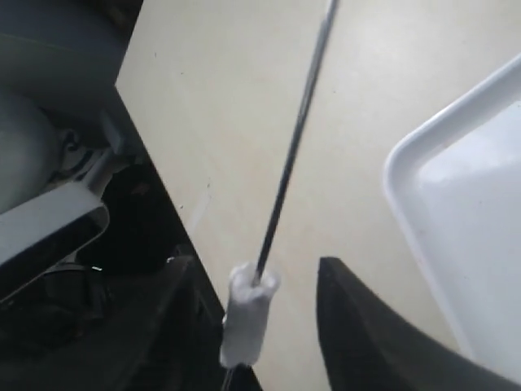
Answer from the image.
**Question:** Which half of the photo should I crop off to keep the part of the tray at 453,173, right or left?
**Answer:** left

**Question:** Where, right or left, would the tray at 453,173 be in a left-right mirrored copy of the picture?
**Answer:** left

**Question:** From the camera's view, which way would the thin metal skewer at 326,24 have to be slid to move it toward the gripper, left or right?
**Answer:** left

